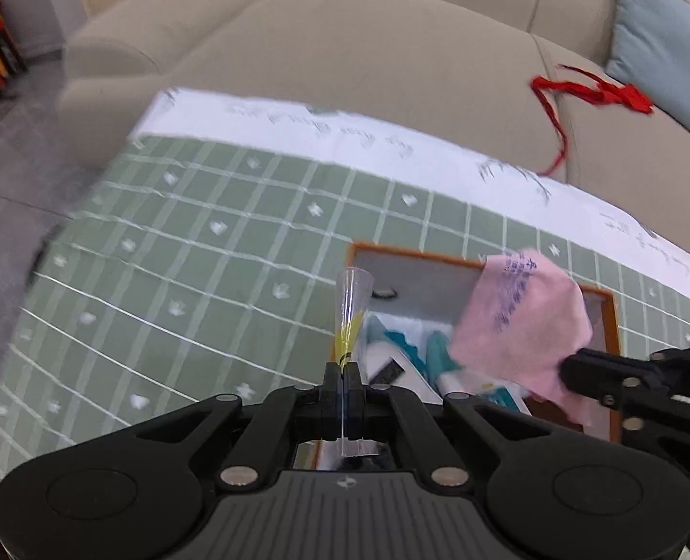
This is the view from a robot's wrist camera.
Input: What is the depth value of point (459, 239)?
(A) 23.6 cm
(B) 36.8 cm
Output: B
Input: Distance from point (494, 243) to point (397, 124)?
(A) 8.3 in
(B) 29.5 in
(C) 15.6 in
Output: A
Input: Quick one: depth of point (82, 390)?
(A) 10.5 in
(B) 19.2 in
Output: A
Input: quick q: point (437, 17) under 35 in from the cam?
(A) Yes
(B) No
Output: A
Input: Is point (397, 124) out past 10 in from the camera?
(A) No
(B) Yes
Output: B
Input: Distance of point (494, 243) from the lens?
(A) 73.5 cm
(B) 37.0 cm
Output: B
